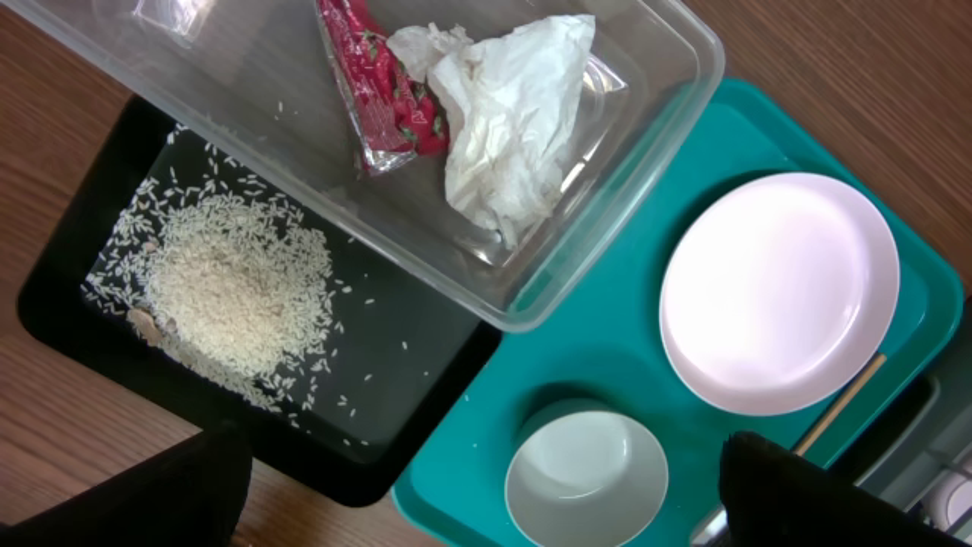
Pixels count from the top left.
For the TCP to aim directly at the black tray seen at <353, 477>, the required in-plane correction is 0.105 m to the left and 0.239 m down.
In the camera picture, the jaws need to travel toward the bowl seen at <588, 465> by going down.
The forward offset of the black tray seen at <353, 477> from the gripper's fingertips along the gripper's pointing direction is 0.205 m.
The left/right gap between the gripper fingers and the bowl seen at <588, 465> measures 0.083 m to the right.
